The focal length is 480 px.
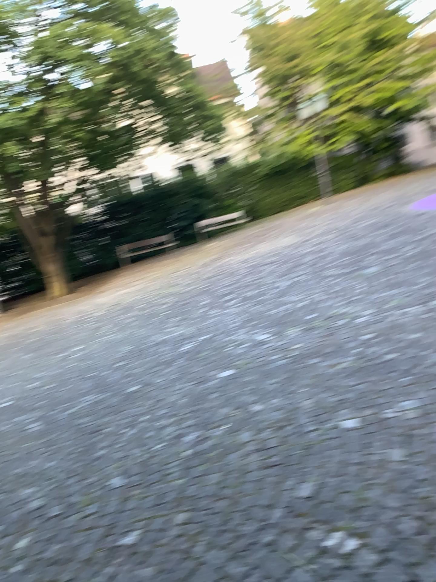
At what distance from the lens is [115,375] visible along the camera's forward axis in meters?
4.70

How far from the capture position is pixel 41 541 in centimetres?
238

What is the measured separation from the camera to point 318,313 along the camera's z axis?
4.62 meters

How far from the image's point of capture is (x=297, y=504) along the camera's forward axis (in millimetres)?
2057

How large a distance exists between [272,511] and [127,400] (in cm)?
210

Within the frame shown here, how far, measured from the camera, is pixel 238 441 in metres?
2.76

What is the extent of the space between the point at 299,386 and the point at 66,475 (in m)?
1.58

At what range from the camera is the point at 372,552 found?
1.69 metres

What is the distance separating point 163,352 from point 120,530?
108 inches

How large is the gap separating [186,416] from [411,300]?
7.31ft

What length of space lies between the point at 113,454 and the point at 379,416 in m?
1.63

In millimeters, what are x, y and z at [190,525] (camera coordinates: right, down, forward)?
(-117, 1072, 2152)

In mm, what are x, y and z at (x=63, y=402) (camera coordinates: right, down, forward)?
(-1384, 1062, 4355)

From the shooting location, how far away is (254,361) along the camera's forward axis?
12.9 ft

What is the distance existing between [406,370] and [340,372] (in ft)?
1.39

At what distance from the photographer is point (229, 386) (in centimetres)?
358

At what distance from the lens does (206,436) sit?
2924 mm

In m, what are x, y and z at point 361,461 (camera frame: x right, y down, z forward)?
(0.66, 0.81, 2.21)
